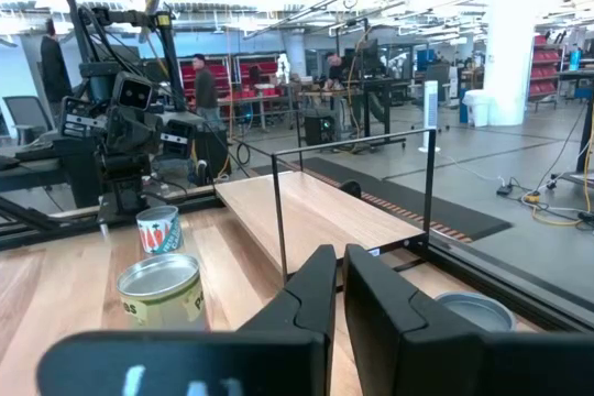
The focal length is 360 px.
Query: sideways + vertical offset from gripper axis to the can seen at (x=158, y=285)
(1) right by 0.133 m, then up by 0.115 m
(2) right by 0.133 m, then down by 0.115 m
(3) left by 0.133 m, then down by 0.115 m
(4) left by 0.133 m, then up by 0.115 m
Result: 3
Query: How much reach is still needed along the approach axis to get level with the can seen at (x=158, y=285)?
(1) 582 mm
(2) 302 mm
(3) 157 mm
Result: 3
